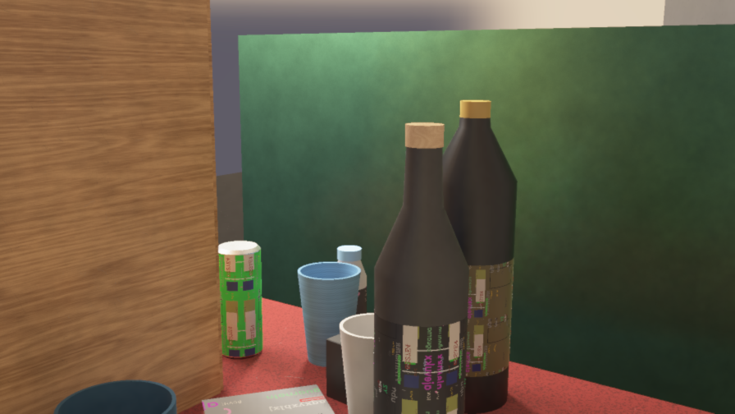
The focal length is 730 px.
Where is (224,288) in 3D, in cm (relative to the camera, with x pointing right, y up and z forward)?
(-16.7, -9.5, 85.2)

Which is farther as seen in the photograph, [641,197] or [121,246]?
[641,197]

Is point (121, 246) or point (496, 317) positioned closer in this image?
point (121, 246)

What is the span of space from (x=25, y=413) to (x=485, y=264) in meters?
0.43

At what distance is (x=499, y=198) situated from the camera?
700 mm

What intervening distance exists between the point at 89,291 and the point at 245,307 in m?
0.24

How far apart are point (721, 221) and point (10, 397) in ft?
2.65

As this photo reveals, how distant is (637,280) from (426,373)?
0.53 metres

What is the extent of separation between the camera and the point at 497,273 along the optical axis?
715 millimetres

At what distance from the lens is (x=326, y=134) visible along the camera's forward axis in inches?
49.35

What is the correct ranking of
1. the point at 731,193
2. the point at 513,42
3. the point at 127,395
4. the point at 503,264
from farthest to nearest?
the point at 513,42
the point at 731,193
the point at 503,264
the point at 127,395

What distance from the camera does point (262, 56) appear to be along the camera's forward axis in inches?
51.61

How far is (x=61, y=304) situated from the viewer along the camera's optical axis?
614mm

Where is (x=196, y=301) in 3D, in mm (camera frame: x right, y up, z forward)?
(-173, -95, 738)

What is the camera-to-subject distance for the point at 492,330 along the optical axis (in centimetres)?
72.5

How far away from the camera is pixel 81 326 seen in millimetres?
633

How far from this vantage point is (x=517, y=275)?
1085 mm

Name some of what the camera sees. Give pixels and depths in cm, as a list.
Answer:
- bottle (484,249): 70.5 cm
- cup (326,303): 82.6 cm
- can (240,299): 85.2 cm
